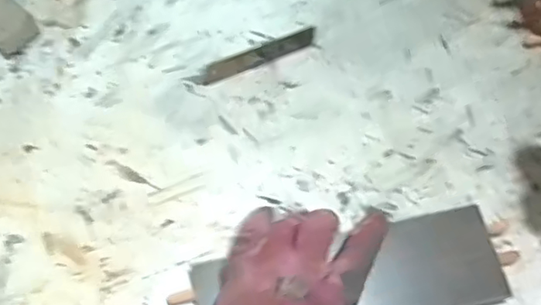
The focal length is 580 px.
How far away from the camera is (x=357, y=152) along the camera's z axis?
44.8 centimetres

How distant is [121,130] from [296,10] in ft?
0.583

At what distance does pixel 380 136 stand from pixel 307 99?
0.062 m

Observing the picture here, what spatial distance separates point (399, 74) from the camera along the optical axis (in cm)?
47.9

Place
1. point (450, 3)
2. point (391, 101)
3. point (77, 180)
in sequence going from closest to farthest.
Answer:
point (77, 180)
point (391, 101)
point (450, 3)

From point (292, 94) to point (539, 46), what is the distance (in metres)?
0.204

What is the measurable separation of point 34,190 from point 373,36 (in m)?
0.293

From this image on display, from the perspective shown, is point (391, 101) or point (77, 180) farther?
point (391, 101)

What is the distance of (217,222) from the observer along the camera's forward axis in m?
0.416

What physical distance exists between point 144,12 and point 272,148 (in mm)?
161

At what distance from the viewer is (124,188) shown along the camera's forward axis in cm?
42.2

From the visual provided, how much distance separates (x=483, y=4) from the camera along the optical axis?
0.515 meters

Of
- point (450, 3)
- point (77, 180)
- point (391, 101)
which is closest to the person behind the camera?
point (77, 180)

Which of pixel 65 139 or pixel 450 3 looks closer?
pixel 65 139

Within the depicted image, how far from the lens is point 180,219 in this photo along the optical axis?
416mm

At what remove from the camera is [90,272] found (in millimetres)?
398

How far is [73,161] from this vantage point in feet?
1.406

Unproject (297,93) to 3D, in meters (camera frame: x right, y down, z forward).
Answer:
(0.021, -0.046, 0.461)

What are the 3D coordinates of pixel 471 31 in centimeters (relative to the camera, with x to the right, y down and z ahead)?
(16.5, -9.9, 50.3)

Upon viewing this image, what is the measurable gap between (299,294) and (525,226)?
7.50 inches

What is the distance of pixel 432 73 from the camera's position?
1.575 ft

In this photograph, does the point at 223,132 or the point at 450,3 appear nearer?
the point at 223,132

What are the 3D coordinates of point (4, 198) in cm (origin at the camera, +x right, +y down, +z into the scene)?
(-19.5, 3.4, 41.3)
